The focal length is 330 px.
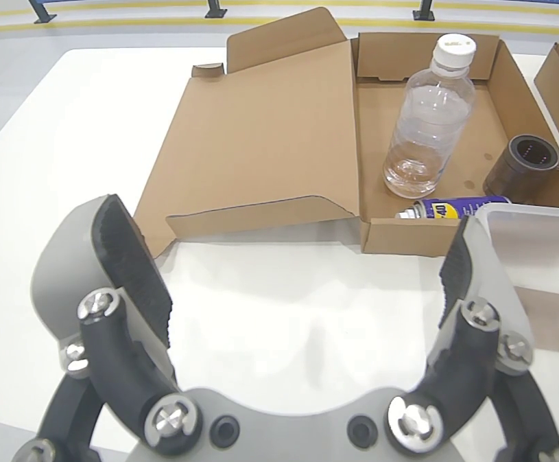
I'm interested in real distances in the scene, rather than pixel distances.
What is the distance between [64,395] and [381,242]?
0.967 feet

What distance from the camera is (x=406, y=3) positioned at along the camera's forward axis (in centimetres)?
200.3

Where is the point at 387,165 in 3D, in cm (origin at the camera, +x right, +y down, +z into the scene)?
(12.4, -7.4, 36.6)

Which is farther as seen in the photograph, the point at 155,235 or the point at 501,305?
the point at 155,235

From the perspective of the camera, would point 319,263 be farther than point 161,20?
No

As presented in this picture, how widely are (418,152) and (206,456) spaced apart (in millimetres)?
316

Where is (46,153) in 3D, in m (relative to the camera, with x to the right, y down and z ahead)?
(-0.351, -0.116, 0.487)

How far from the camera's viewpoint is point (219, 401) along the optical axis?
6.8 centimetres

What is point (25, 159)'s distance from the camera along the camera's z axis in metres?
0.48

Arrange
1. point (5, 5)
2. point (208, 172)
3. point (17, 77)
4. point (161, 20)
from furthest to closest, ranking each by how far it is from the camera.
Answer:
point (5, 5) → point (161, 20) → point (17, 77) → point (208, 172)

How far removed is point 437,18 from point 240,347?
2.47m

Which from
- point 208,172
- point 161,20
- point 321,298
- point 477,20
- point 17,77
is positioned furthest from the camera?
point 161,20

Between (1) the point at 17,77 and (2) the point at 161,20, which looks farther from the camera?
(2) the point at 161,20

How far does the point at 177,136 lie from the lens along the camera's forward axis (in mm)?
462

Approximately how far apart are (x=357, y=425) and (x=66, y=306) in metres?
0.08

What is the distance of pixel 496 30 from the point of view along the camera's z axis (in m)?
1.83

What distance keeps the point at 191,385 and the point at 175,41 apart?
2.37 meters

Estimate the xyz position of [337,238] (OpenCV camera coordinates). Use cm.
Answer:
(6.5, 0.8, 36.9)

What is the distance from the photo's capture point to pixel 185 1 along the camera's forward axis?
224.8cm

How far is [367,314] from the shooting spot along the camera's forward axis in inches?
12.87

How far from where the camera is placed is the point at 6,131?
1.717 feet

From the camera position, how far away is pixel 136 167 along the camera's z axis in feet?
1.49

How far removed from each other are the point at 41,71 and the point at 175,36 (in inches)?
35.75
